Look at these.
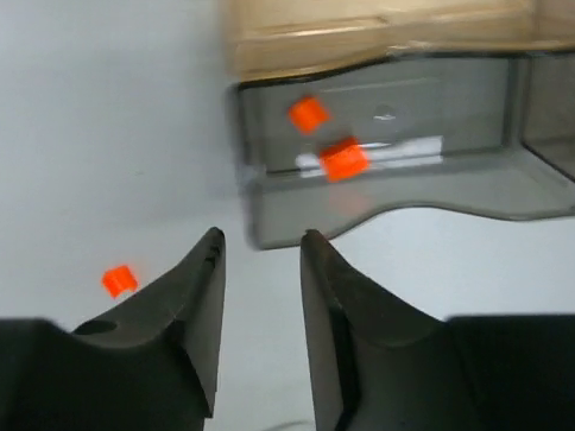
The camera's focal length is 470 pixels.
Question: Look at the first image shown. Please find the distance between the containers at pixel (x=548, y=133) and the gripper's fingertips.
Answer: approximately 17.6 cm

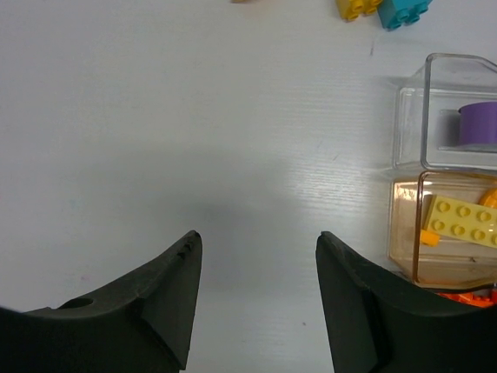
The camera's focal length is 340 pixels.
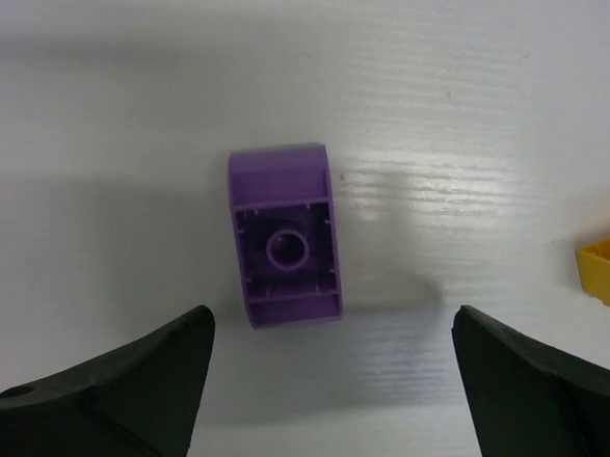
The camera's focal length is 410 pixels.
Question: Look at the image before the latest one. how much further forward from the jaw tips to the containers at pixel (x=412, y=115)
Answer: approximately 15.8 cm

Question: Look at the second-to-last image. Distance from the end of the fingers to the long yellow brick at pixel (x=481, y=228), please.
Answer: approximately 21.8 cm

